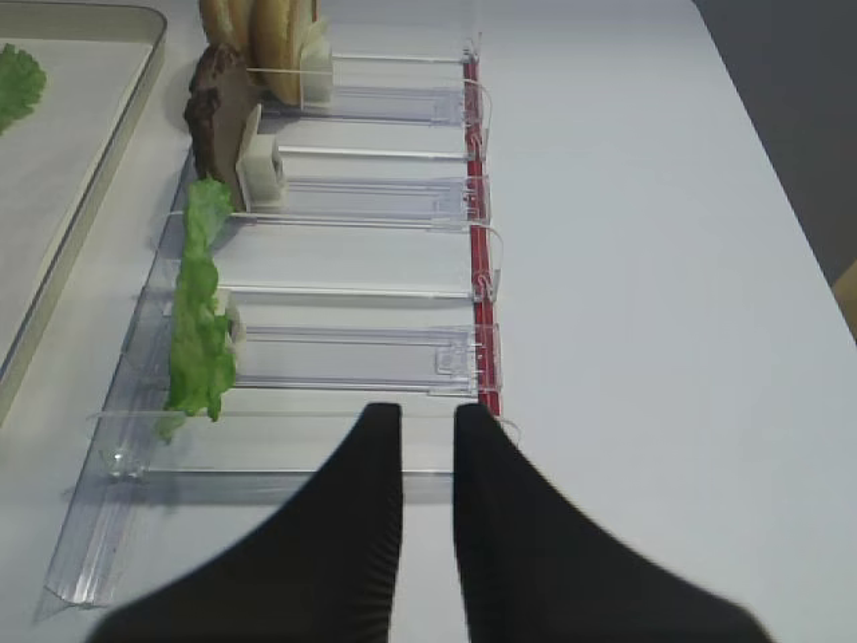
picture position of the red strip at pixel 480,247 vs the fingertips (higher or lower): Higher.
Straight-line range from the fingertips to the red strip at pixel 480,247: 27.4 centimeters.
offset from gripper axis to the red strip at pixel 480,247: 3.1 centimeters right, then 4.5 centimeters down.
